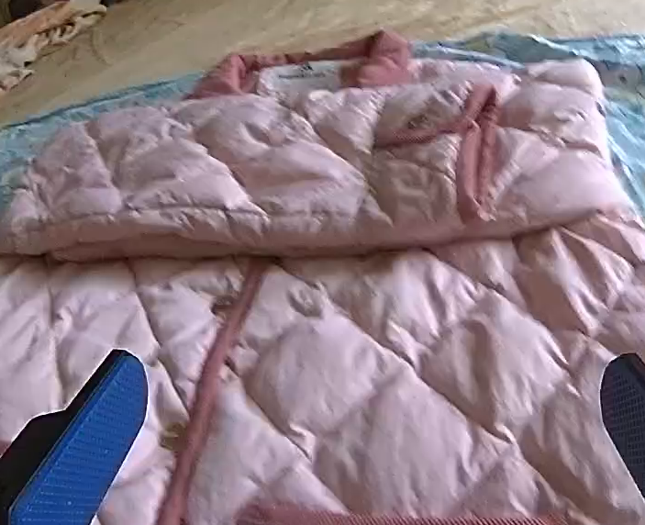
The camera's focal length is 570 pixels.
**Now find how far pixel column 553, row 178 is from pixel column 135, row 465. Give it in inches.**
11.7

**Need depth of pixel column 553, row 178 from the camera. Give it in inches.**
12.9

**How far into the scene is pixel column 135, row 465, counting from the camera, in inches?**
10.7

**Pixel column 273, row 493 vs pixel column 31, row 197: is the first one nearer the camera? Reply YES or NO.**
YES.

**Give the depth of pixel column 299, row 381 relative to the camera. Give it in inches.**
11.3

